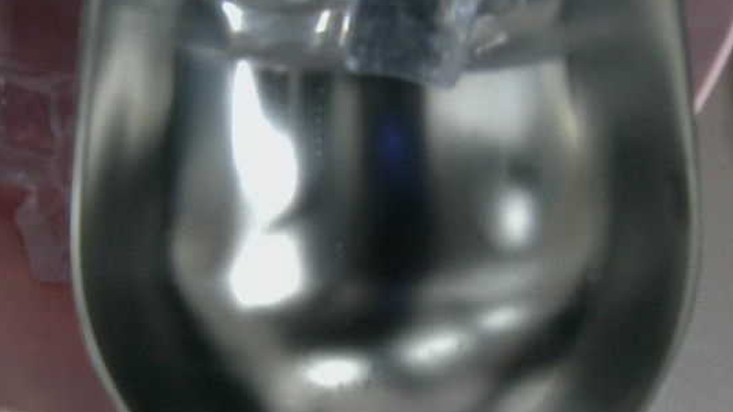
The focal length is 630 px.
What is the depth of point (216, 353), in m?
0.116
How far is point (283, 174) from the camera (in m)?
0.119
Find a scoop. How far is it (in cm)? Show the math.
Location: (383, 307)
Edge pixels: (78, 302), (689, 300)
Apparent size = √((689 - 78)² + (302 - 300)²) = 611 px
Real size ≈ 11.2 cm
Depth = focal length × real size / apparent size = 630 × 11.2 / 611 = 11.5 cm
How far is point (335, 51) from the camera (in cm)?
11.8
